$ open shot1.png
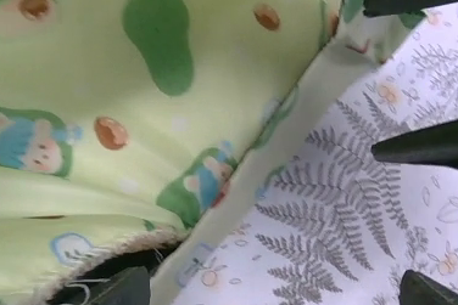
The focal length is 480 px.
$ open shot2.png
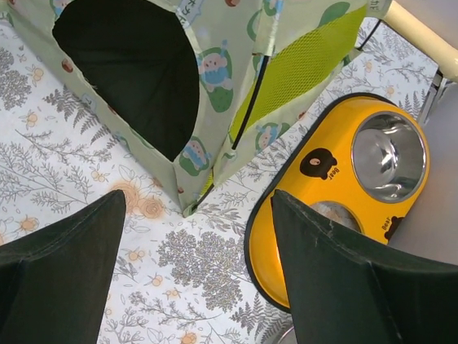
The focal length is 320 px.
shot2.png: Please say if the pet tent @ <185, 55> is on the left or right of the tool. left
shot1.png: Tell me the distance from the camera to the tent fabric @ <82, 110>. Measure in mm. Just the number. 233
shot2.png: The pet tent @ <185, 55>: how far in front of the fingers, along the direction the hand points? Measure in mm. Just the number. 322
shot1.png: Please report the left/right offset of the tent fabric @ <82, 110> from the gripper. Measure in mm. 96 left
